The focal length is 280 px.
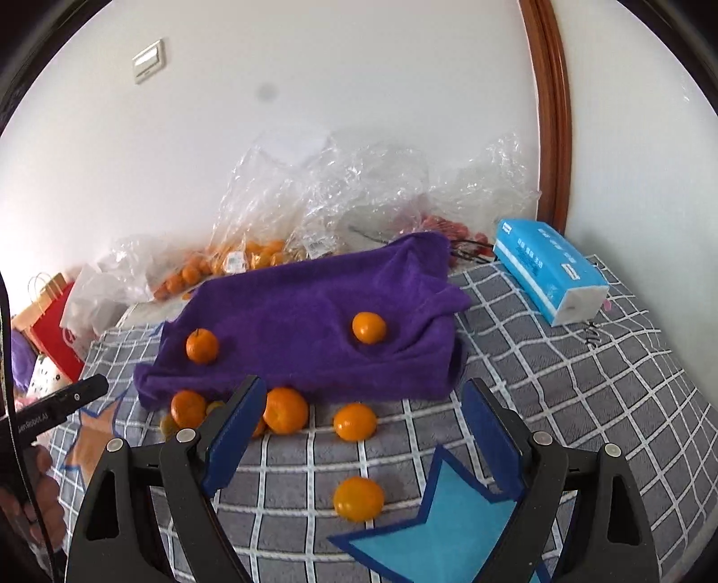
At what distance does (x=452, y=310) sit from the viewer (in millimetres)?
255

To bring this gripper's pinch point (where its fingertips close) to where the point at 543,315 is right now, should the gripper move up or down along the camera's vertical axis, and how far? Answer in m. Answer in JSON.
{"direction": "up", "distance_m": 0.026}

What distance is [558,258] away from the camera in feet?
0.820

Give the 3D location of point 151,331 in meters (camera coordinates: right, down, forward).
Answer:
(-0.363, 0.044, 0.367)

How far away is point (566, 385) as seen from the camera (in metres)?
0.194

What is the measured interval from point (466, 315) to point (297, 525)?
0.879 feet

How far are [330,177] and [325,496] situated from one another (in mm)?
372

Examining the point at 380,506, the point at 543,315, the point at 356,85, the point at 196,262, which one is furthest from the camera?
the point at 196,262

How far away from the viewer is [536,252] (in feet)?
0.877

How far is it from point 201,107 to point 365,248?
433 millimetres

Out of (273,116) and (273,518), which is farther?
(273,116)

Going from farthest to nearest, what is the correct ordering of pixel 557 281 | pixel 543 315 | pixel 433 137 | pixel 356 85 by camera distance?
pixel 433 137 > pixel 356 85 > pixel 543 315 > pixel 557 281

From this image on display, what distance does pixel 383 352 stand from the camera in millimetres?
267

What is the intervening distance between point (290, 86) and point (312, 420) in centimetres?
51.6

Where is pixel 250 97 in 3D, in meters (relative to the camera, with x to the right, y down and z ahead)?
(-0.206, -0.378, 0.365)

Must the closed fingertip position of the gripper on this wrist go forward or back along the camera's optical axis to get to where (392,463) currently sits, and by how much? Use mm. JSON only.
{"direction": "forward", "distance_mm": 56}

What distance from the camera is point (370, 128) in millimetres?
423

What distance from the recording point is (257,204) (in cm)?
43.2

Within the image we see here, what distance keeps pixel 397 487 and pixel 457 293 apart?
18.9 centimetres

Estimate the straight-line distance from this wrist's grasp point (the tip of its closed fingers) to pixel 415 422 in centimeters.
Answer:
11.1

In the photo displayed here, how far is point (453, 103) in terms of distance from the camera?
39.1cm

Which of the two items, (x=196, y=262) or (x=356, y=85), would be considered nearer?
(x=356, y=85)

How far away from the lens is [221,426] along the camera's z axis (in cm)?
7.2

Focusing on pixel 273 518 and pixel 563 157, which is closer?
pixel 273 518

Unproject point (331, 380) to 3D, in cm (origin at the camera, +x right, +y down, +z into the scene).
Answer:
(-2.7, 6.2, 22.3)

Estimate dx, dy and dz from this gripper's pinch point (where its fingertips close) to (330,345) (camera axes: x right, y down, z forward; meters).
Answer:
(-0.036, 0.005, 0.159)

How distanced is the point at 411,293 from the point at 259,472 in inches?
9.63
